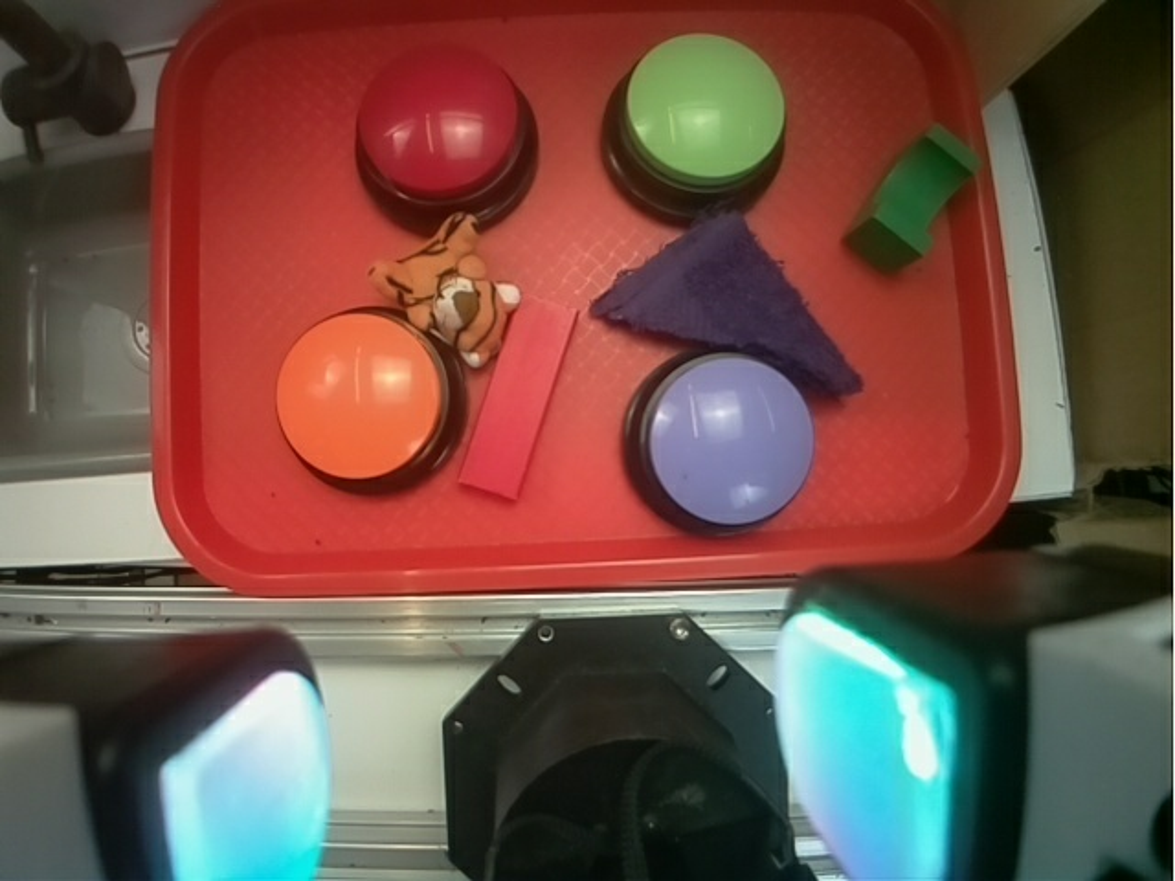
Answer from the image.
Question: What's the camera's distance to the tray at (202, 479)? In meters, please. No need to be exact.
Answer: 0.28 meters

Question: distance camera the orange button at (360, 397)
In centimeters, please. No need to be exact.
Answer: 25 centimeters

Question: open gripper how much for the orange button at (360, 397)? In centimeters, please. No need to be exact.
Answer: 7 centimeters

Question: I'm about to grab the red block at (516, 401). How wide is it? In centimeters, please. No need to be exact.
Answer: 3 centimeters

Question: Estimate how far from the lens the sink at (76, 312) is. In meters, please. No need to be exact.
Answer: 0.31 meters

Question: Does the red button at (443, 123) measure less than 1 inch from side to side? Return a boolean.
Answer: False

